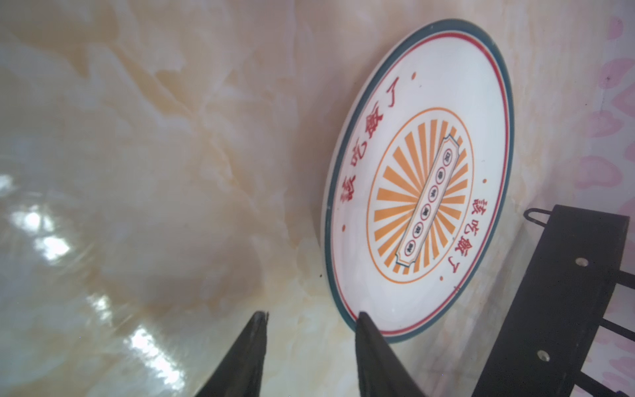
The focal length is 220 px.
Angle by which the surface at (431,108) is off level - 8 deg
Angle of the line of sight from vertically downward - 35 deg
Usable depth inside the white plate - 1.1 centimeters
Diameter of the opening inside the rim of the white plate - 16.7 centimeters
